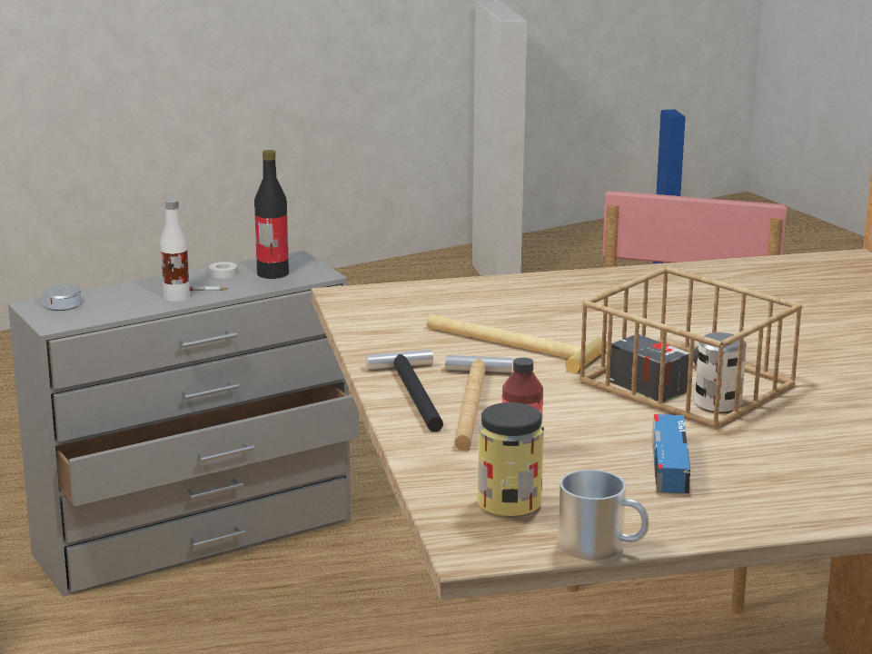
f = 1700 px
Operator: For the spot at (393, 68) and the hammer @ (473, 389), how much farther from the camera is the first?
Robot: I'd say 3.20 metres.
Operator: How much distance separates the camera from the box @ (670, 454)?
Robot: Depth: 2.43 metres.
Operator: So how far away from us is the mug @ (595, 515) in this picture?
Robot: I'd estimate 2.20 metres.
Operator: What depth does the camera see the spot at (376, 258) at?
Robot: About 6.10 metres from the camera.
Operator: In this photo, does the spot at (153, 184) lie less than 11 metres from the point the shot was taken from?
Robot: Yes.
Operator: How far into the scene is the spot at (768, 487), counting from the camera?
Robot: Roughly 2.43 metres.
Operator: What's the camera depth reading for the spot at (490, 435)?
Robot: Looks like 2.30 metres.
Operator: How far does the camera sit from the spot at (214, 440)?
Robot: It's about 3.89 metres away.
